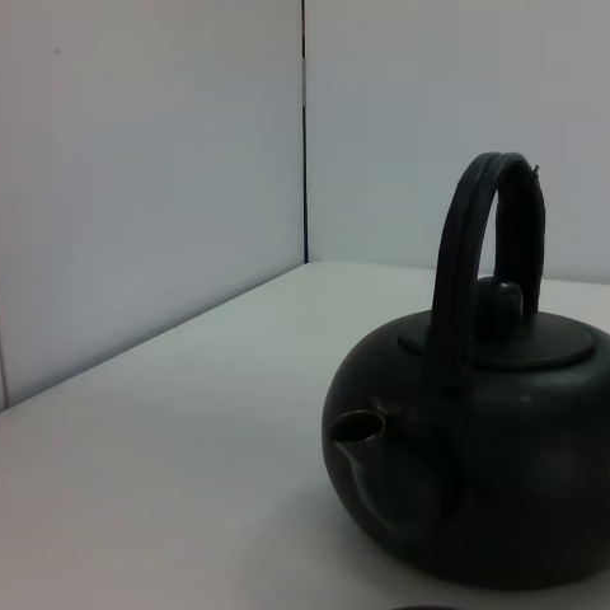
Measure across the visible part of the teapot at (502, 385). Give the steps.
True size ≈ 12.0 cm
Edges: (332, 483), (599, 330)
Size in the image = √((599 - 332)² + (483 - 330)²) = 308 px
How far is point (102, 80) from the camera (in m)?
0.53
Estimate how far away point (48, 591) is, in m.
0.31
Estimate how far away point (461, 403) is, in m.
0.27
